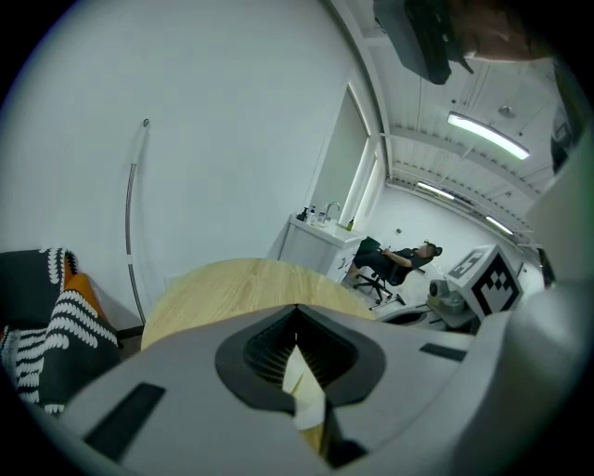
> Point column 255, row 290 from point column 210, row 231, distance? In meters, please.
Approximately 0.488 m.
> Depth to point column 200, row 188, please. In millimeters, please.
Approximately 553 mm.
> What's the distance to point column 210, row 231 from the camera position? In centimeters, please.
Approximately 67.3 cm.
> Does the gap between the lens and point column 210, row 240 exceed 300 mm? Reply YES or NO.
YES.
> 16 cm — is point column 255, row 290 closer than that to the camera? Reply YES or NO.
NO.
